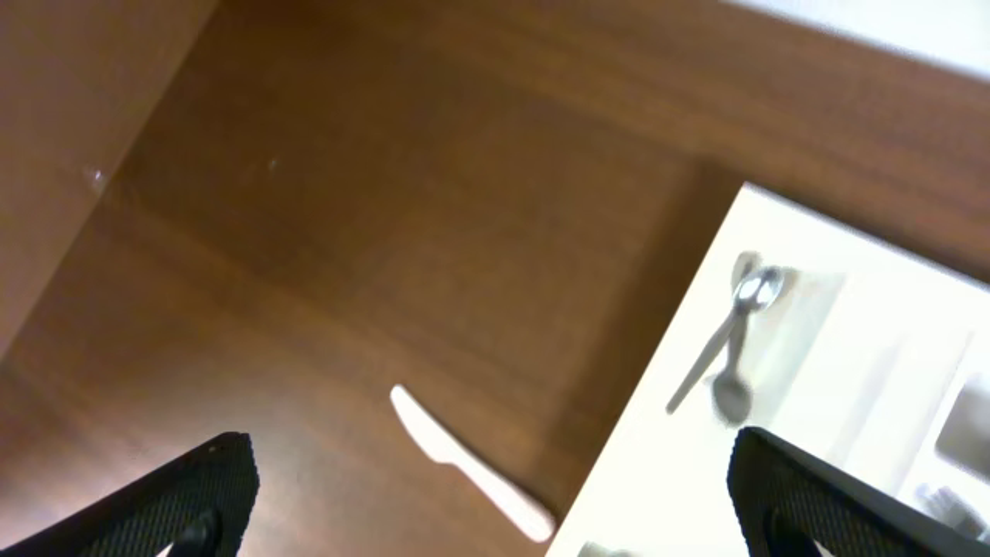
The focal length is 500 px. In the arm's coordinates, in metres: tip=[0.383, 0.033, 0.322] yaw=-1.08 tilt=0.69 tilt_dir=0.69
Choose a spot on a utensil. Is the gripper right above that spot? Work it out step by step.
Utensil: pixel (523, 511)
Where the gripper would land: (558, 405)
Gap right in the image ≈ -0.029 m
Gap up in the image ≈ -0.083 m
Image right, in the arm's axes = (cos(yaw), sin(yaw)) = (cos(-1.08), sin(-1.08)) = (0.471, -0.882)
Image up, in the arm's axes = (-sin(yaw), cos(yaw)) = (0.882, 0.471)
Move = gap right * image right + gap up * image up = -0.029 * (0.471, -0.882) + (-0.083) * (0.882, 0.471) = (-0.087, -0.014) m
New position = tip + move = (0.383, 0.033) + (-0.087, -0.014) = (0.296, 0.019) m
Distance to move = sqrt((-0.087)^2 + (-0.014)^2) = 0.088 m
Lined up (within 0.02 m)? 0.088 >= 0.02, so no
